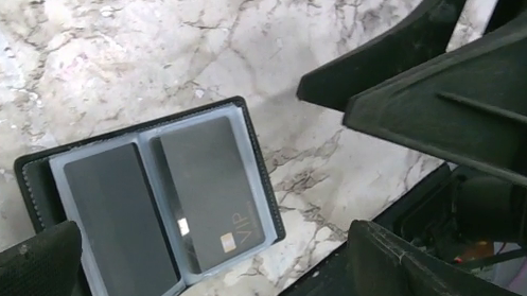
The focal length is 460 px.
Is the grey credit card at (196,151)'s pixel column index in the image higher than the dark grey card at (105,177)'s?
Options: yes | no
yes
If a laser pointer's dot moved from the dark grey card at (105,177) to the grey credit card at (196,151) on a screen displaying this picture, would it travel right or left?
Options: left | right
right
